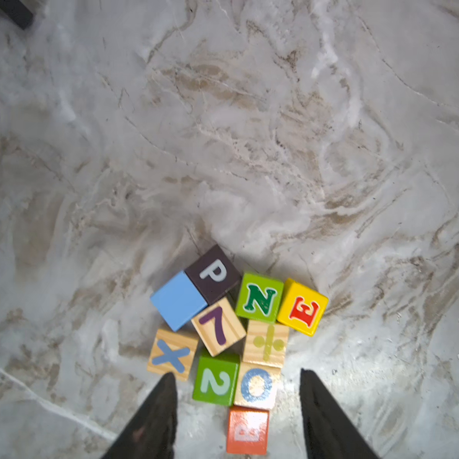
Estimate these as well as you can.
(1) Using screen coordinates where y increases downward, is the dy needed to move a cursor from the block at (178, 300) to the cube at (216, 381) negative or positive?
Solution: positive
(2) If y counts upward from the bottom of the image, does max(y of the cube at (216, 381), y of the block at (178, 300)) equal the y of the cube at (216, 381)?
Solution: no
